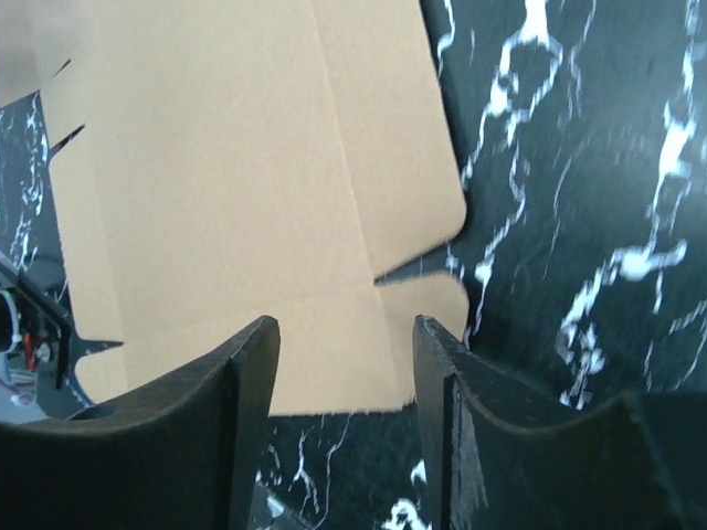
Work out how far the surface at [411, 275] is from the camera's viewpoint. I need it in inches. 8.6 in
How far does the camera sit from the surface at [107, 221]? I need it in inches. 15.1 in
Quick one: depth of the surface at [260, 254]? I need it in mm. 278 mm
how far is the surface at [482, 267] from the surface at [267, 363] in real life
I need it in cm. 10.4 cm
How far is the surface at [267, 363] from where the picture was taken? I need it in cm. 13.3 cm
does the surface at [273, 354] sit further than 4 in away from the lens Yes
